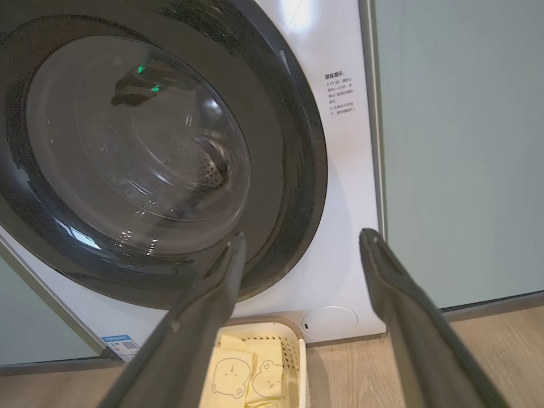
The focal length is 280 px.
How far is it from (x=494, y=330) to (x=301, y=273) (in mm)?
428

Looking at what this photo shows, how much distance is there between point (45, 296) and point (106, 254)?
0.217m

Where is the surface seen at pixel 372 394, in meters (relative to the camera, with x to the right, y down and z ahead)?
(0.180, 0.344, 0.475)

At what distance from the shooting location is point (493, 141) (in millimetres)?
317

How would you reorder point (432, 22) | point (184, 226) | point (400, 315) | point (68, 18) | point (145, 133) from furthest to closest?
1. point (184, 226)
2. point (145, 133)
3. point (68, 18)
4. point (432, 22)
5. point (400, 315)

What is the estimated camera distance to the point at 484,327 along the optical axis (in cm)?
51.5

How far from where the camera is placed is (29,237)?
0.422 metres

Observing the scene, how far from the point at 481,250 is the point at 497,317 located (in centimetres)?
24.2

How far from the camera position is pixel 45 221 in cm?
42.2

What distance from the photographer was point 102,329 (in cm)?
58.1

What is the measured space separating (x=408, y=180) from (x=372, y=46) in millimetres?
173

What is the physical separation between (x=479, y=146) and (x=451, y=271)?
0.734 ft

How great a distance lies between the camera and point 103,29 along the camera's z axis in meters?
0.300

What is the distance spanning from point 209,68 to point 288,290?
1.177 ft

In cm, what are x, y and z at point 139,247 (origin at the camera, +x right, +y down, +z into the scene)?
(-20.4, 6.9, 45.0)

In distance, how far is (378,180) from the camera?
0.357 m

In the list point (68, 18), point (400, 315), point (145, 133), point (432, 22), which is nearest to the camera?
point (400, 315)

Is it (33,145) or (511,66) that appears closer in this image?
(511,66)

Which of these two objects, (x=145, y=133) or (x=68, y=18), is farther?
(x=145, y=133)

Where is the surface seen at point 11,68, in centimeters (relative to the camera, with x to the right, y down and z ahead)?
(-29.2, -15.1, 32.3)

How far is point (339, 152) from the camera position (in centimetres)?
34.0

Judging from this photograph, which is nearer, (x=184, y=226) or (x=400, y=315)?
(x=400, y=315)

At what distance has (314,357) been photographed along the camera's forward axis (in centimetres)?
56.8
